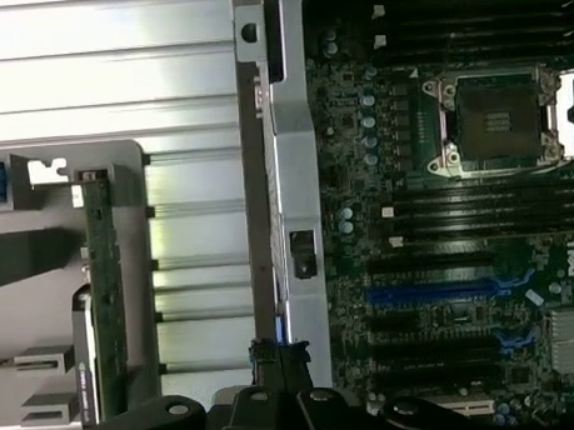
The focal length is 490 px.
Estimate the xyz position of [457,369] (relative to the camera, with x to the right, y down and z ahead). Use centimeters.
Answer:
(12.1, 11.1, 36.1)

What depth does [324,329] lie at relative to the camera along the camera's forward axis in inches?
7.96

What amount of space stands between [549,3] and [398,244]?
201 mm

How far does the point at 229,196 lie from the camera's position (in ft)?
1.201

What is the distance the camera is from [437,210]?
1.162 feet

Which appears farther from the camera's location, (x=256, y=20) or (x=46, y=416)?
(x=46, y=416)

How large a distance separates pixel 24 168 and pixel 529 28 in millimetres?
367

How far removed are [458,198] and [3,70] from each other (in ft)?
1.141

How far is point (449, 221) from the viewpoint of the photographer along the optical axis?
1.165ft

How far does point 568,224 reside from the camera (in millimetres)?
357

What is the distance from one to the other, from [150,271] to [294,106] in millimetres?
205

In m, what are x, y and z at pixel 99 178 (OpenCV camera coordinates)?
(-0.121, -0.024, 0.310)

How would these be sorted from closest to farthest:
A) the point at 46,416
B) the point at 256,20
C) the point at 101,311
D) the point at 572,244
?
1. the point at 256,20
2. the point at 101,311
3. the point at 46,416
4. the point at 572,244

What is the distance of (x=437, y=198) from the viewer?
13.97 inches

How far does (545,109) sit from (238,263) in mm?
243

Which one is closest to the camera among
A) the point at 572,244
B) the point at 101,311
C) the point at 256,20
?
the point at 256,20

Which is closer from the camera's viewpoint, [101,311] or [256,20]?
[256,20]

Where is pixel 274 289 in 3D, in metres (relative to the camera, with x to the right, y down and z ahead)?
(-0.009, 0.053, 0.354)

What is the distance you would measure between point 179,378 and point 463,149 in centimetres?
26.7

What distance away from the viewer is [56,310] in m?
0.357

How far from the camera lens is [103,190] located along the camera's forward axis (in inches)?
12.10

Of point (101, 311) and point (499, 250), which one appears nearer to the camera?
point (101, 311)

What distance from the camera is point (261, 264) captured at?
1.161 feet
